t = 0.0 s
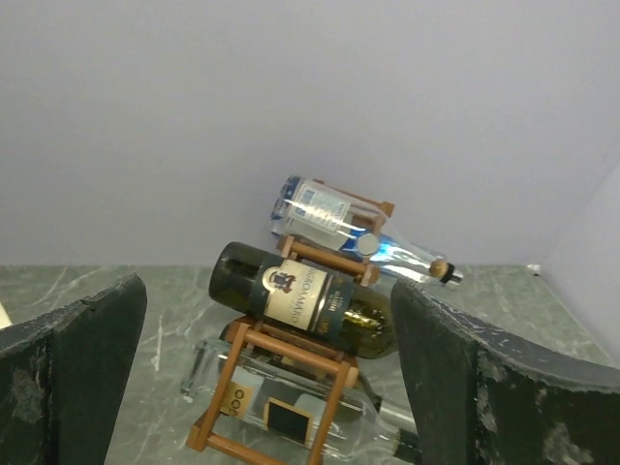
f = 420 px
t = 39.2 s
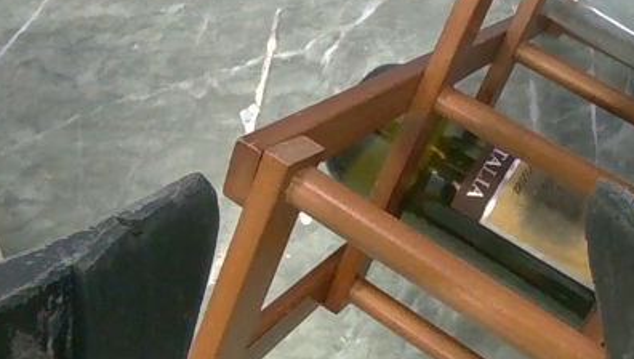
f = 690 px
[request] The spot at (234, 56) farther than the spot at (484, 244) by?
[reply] Approximately 6.9 in.
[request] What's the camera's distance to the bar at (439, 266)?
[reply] Approximately 7.3 in.
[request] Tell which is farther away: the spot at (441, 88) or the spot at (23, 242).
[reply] The spot at (23, 242).
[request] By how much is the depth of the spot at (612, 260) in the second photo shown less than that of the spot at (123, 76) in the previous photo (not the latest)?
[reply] 17.1 in.
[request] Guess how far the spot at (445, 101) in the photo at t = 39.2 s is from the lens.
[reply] Approximately 10.9 in.
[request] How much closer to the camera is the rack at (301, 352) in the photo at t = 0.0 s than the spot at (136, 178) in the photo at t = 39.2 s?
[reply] 2.5 in.
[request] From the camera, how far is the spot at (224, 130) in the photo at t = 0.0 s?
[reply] Approximately 25.3 in.
